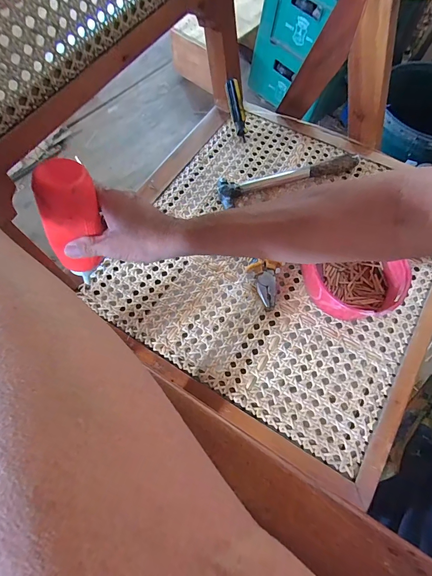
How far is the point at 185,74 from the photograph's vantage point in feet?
4.200

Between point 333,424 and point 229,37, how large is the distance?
57.8 cm

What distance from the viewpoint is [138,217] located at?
35.6 cm

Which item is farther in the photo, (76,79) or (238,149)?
(238,149)

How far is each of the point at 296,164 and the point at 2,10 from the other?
0.423 meters

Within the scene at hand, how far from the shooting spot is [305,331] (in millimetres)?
431

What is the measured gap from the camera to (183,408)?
0.144m

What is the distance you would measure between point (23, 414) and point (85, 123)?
4.664ft

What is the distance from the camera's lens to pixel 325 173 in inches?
20.71

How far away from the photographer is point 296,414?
389 mm

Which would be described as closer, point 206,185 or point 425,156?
point 206,185

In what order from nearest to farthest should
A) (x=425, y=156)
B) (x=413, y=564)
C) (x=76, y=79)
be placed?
(x=413, y=564), (x=76, y=79), (x=425, y=156)

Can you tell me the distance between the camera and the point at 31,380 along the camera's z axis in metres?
0.096

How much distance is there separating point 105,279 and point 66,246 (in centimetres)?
9.4

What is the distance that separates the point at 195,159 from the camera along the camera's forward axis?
55.6 centimetres

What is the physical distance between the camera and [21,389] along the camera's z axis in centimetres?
9.5

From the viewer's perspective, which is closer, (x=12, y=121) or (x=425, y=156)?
(x=12, y=121)

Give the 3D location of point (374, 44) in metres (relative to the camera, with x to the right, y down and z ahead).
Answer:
(0.216, -0.331, 0.439)

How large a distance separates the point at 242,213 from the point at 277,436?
259mm

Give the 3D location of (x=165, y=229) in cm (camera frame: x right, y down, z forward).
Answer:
(-5.6, -6.5, 35.6)

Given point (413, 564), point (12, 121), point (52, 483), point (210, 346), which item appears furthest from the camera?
point (210, 346)

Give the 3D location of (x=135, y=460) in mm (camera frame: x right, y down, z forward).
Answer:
(-24, 51, 96)

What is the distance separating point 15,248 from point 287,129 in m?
0.554
